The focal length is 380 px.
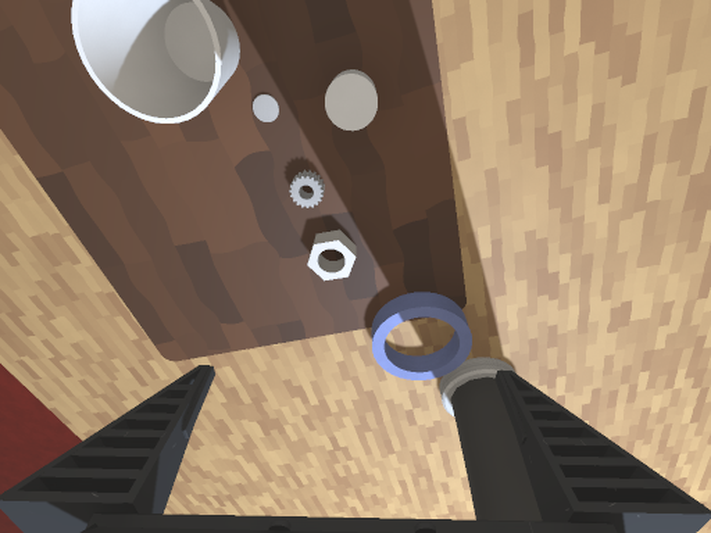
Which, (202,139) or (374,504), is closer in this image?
(202,139)

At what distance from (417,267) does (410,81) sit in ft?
0.53

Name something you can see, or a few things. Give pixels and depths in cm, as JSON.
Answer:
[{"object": "cup", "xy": [156, 53], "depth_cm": 25.5}, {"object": "nut", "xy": [328, 265], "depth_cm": 35.1}, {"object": "cap", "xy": [352, 100], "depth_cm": 25.6}, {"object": "gear", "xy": [302, 193], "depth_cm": 31.6}, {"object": "coin", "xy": [265, 107], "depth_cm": 28.6}]

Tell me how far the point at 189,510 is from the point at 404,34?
0.73 metres

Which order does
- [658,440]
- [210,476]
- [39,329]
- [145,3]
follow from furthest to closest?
1. [210,476]
2. [658,440]
3. [39,329]
4. [145,3]

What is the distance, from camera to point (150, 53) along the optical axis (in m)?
0.25

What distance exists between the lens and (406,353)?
42.1cm

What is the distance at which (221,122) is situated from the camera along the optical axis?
0.29 meters

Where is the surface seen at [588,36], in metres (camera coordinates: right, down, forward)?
(0.160, -0.158, 0.260)

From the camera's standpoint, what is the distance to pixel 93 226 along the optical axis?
13.58 inches

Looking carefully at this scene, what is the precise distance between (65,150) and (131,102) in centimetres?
13.8

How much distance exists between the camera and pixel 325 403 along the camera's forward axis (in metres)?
0.47

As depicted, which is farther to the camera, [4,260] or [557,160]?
[4,260]

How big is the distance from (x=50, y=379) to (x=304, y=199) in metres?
0.41

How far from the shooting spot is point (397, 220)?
33.5 cm

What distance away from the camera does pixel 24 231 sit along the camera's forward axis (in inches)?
13.74

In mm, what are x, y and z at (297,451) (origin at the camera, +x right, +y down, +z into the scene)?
(-80, 257, 525)

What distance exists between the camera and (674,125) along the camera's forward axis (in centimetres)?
28.9
